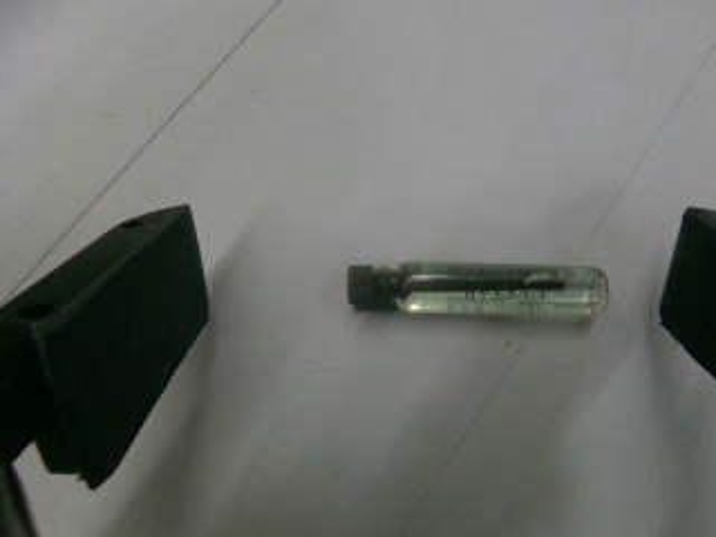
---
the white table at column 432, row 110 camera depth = 11.2cm
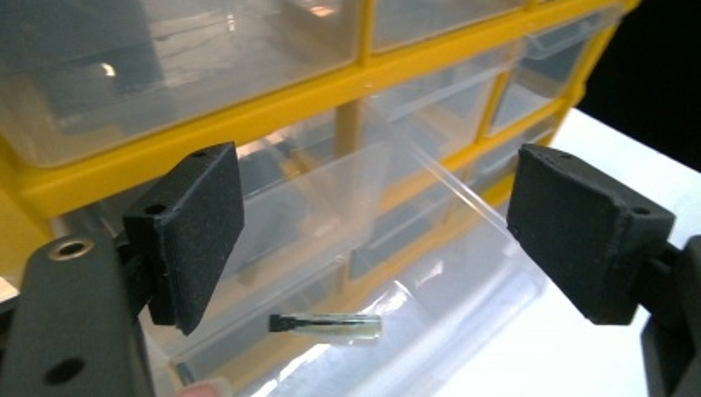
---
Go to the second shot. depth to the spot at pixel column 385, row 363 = 28.3cm
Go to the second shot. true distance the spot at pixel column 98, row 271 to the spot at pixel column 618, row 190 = 10.0cm
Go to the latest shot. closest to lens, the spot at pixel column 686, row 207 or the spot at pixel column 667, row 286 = the spot at pixel column 667, row 286
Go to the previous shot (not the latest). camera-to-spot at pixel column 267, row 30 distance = 11.8cm
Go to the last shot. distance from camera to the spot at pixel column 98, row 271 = 6.1cm
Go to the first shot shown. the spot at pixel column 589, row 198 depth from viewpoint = 10.6cm
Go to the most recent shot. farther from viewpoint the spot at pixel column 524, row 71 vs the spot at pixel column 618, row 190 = the spot at pixel column 524, row 71
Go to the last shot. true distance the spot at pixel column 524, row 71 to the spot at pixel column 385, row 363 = 23.8cm
